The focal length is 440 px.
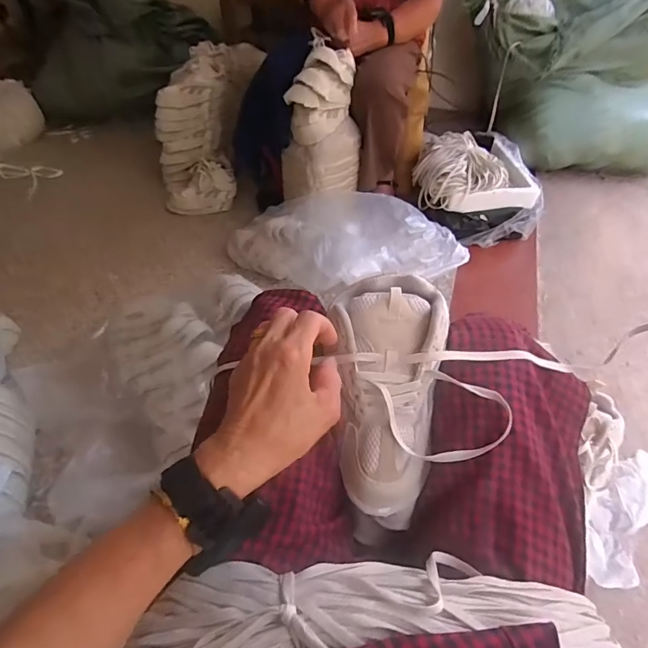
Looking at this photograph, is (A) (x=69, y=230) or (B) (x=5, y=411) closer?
(B) (x=5, y=411)

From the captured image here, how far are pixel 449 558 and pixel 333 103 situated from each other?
1017 millimetres

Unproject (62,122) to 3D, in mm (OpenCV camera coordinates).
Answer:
(-1056, -816, 1784)

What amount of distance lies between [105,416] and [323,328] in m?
0.617

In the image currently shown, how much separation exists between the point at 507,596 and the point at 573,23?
1.655m

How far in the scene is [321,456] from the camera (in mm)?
403

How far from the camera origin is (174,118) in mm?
1345

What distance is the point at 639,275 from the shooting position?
1293 millimetres

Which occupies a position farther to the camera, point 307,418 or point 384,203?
point 384,203

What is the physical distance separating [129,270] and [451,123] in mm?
1333

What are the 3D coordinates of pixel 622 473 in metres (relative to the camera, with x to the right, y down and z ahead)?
(0.576, 0.289, 0.850)

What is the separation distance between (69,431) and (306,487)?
629mm

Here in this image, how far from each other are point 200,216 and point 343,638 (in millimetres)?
1289

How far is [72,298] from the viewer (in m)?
1.106

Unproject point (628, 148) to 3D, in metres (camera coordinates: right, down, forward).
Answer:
(1.050, -0.605, 1.523)

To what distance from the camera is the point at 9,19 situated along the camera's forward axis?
1.862m

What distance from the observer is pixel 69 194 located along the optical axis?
1446 millimetres

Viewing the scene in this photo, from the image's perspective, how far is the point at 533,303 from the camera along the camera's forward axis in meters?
1.134

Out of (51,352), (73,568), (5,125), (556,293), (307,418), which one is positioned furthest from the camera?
(5,125)

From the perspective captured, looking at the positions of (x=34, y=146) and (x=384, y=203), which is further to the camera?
(x=34, y=146)

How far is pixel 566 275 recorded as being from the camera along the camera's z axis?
1239 mm

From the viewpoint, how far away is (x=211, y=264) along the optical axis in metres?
1.229

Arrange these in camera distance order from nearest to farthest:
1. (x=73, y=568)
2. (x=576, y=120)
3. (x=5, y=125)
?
(x=73, y=568) → (x=576, y=120) → (x=5, y=125)
